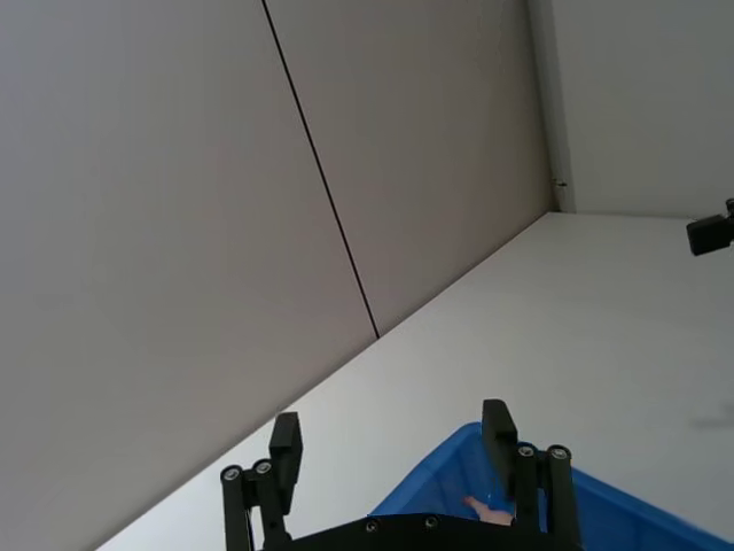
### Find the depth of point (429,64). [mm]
Roughly 591 mm

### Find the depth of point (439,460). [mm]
Roughly 306 mm

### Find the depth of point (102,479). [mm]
Roughly 419 mm

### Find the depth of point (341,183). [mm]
Roughly 540 mm

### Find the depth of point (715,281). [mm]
Roughly 499 mm

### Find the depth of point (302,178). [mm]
Roughly 507 mm

